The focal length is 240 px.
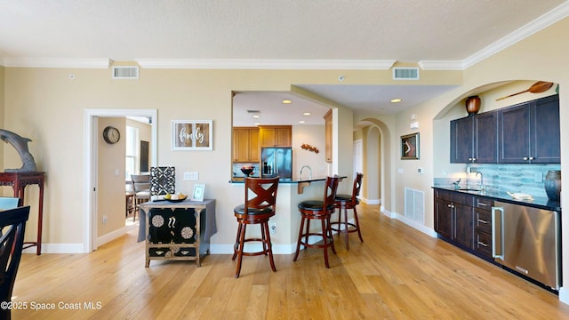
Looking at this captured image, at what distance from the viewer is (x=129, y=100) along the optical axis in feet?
10.8

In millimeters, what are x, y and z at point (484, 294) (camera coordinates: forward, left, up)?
(2279, -1895, -1279)

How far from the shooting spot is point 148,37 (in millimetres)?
2727

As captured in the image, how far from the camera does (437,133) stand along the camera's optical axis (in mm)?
4047

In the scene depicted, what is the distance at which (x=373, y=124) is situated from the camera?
257 inches

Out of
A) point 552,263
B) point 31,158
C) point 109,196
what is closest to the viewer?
point 552,263

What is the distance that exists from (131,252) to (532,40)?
5.39 m

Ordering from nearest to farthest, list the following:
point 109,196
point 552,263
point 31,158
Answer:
point 552,263
point 31,158
point 109,196

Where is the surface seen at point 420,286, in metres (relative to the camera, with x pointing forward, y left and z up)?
(2.41, -1.37, -1.27)

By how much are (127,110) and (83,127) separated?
2.17 feet

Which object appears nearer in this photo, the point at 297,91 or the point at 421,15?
the point at 421,15

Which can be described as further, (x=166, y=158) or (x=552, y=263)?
(x=166, y=158)

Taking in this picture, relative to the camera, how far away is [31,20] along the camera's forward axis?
7.88 ft

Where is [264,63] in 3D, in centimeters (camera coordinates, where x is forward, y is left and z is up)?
(331, 28, 133)

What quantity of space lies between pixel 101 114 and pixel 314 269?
3470 mm

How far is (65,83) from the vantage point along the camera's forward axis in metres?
3.29

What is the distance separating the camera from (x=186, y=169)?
10.8 feet

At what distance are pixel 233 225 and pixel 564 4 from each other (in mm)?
4105

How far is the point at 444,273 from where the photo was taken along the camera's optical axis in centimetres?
271

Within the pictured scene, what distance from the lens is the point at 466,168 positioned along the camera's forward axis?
156 inches

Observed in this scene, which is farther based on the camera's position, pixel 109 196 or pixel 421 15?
pixel 109 196

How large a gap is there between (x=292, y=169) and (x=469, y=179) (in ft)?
13.6

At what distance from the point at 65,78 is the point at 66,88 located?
0.44 ft
